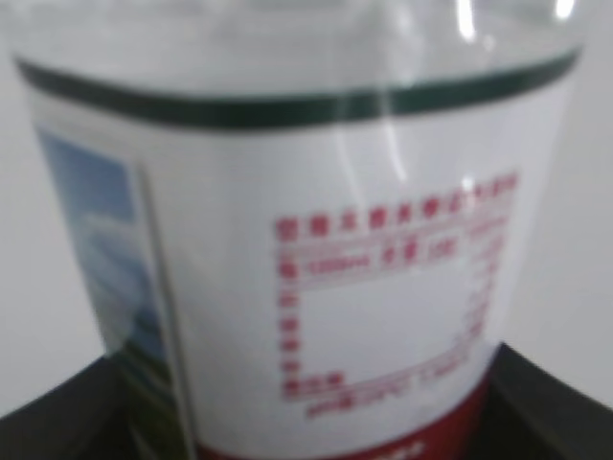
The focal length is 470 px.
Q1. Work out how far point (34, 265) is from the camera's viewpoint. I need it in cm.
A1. 36.6

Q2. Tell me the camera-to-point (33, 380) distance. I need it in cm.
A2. 35.1

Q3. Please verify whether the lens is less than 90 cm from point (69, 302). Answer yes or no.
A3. yes

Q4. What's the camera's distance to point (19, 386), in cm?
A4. 35.0

